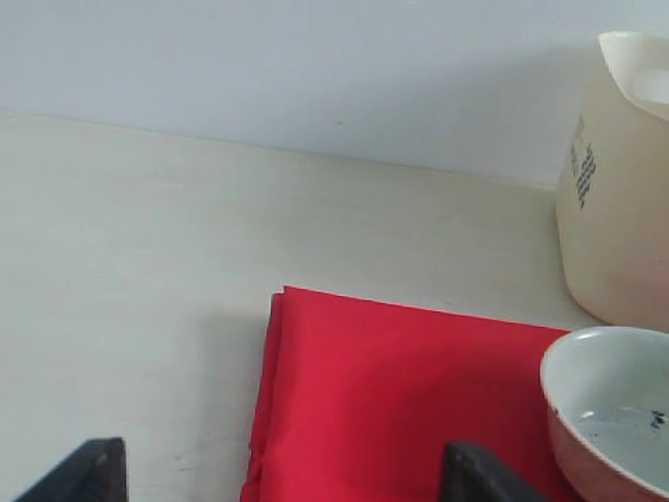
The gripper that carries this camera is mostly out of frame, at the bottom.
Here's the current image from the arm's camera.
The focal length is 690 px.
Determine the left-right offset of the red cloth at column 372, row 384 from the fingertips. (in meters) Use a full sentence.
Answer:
The lateral move that lines the hand up with the red cloth at column 372, row 384 is 0.047 m right.
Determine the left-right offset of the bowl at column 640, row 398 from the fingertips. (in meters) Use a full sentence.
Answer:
The lateral move that lines the hand up with the bowl at column 640, row 398 is 0.191 m right.
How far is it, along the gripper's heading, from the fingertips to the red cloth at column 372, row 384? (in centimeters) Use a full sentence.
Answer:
The red cloth at column 372, row 384 lies ahead of the gripper tips, along the gripper axis, by 23.7 cm.
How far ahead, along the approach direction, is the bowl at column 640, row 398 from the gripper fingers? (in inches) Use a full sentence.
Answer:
Along the tool axis, the bowl at column 640, row 398 sits beyond the tool tip by 9.2 in.
